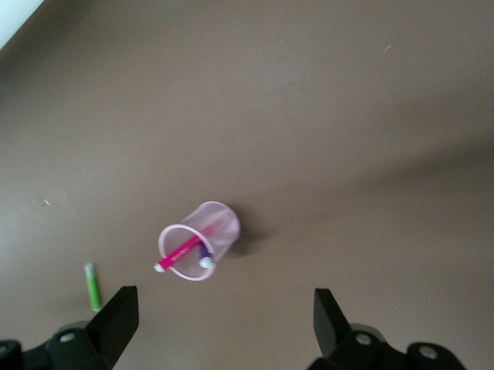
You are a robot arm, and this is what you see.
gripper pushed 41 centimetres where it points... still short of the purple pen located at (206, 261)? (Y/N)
N.

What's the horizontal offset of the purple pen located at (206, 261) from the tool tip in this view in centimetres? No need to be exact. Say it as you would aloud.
Four centimetres to the left.

